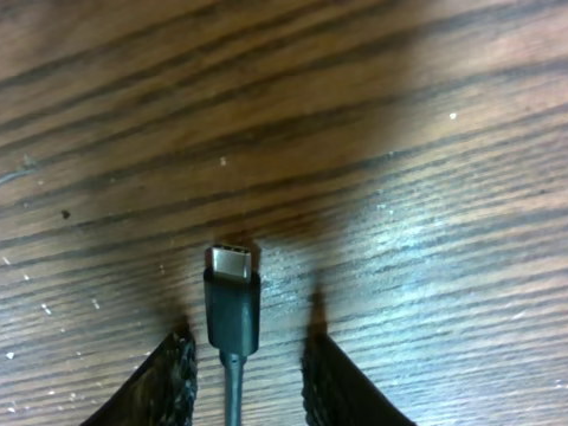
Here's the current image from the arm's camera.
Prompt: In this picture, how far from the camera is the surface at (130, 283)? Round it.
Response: I'd say 9 centimeters.

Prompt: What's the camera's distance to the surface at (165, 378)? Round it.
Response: Roughly 7 centimeters.

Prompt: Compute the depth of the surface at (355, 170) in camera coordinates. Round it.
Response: About 7 centimeters.

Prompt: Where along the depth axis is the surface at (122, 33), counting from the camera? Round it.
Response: Its depth is about 6 centimeters.

